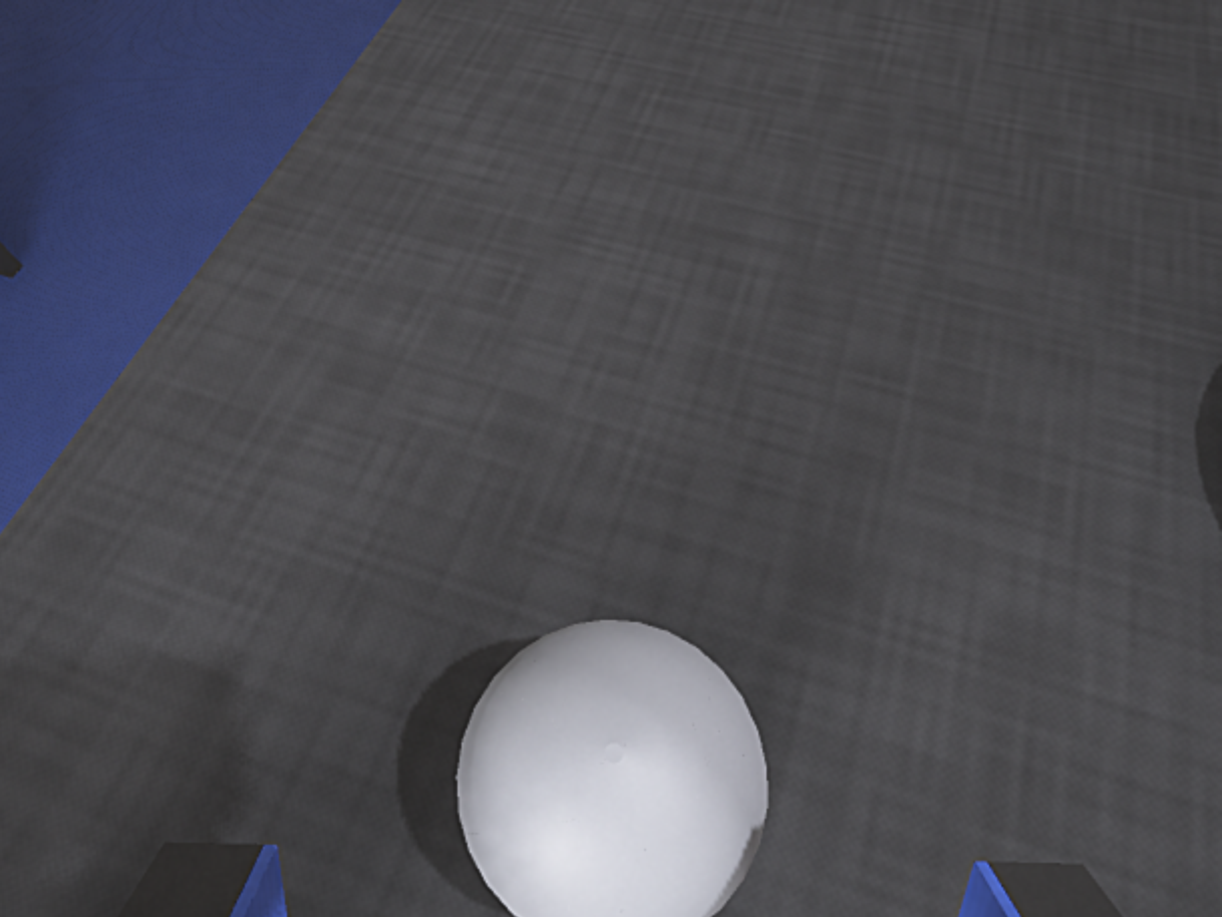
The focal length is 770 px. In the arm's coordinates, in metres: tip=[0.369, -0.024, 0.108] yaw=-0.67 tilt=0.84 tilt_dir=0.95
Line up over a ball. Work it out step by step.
Ball: pixel (613, 787)
Spot straight below the gripper: (619, 895)
Gap right in the picture ≈ -0.001 m
Gap up in the picture ≈ 0.017 m
Picture right, in the arm's axes = (cos(yaw), sin(yaw)) = (cos(-0.67), sin(-0.67)) = (0.784, -0.621)
Picture up, in the arm's axes = (-sin(yaw), cos(yaw)) = (0.621, 0.784)
Move = gap right · picture right + gap up · picture up = -0.001 · (0.784, -0.621) + 0.017 · (0.621, 0.784) = (0.010, 0.014) m
Goal = tip + move = (0.369, -0.024) + (0.010, 0.014) = (0.379, -0.010) m
Length of the move = √(0.010² + 0.014²) = 0.017 m
Lined up before moving (within 0.02 m)? 0.017 < 0.02, so yes
